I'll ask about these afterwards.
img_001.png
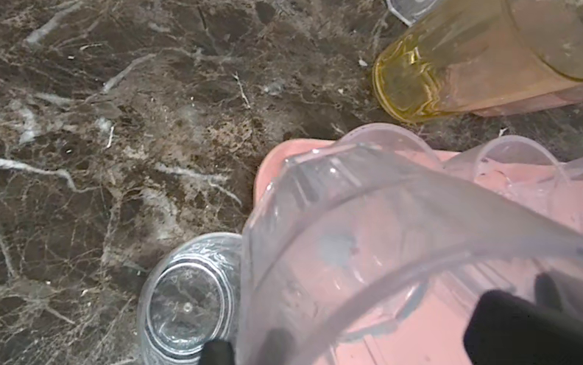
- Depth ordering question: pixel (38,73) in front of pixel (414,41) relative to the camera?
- yes
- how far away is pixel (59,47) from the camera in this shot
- ~29.1 cm
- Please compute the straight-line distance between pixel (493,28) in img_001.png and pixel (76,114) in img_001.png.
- ~24.3 cm
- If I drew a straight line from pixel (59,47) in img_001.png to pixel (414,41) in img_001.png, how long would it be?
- ~23.2 cm
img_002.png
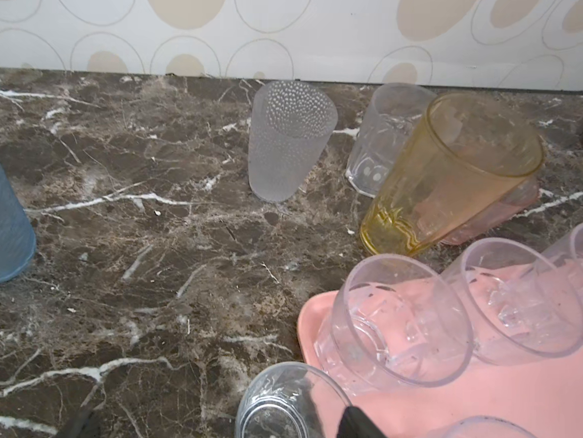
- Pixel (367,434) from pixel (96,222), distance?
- ~31.4 cm
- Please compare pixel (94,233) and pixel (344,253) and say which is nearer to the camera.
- pixel (94,233)
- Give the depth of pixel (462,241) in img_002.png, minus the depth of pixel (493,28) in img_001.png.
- 14.7 cm
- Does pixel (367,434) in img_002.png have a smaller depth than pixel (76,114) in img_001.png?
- yes
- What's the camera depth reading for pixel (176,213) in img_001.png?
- ~31.1 cm
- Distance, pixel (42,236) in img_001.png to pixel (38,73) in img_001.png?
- ~9.1 cm
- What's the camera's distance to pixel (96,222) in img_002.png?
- ~31.0 cm
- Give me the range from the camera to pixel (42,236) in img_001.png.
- ~27.8 cm
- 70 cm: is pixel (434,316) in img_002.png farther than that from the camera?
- no
